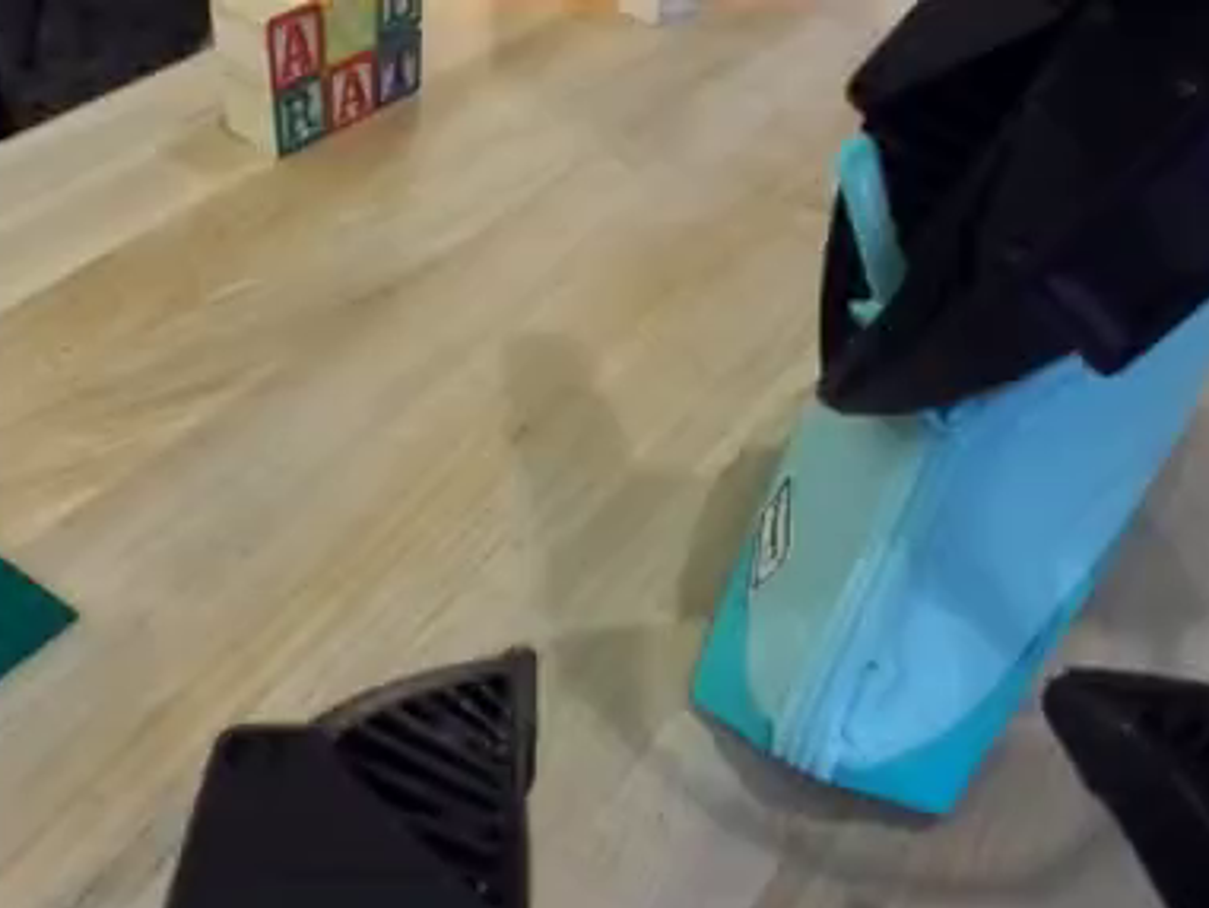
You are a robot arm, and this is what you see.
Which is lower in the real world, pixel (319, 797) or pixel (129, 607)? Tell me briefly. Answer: It's pixel (129, 607).
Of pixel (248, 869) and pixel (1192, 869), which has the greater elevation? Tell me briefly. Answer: It's pixel (248, 869).
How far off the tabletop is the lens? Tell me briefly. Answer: It's 26.8 centimeters up.
